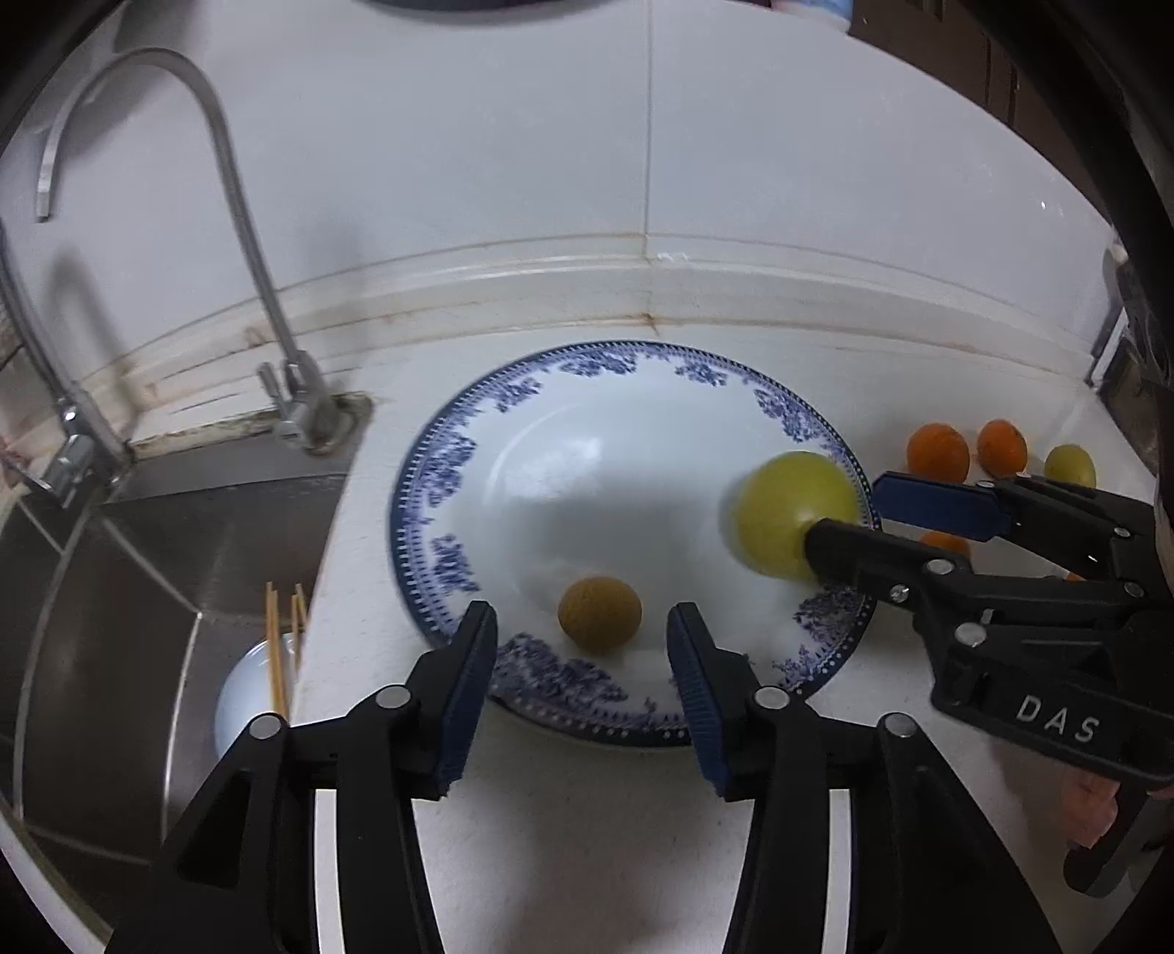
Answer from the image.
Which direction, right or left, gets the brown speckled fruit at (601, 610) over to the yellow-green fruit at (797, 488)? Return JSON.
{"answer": "right"}
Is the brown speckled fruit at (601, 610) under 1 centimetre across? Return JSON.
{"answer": false}
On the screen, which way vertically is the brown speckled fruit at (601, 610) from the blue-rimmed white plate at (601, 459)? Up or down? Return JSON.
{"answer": "down"}
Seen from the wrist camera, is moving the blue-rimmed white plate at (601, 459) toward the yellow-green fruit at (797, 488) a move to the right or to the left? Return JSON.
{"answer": "right"}
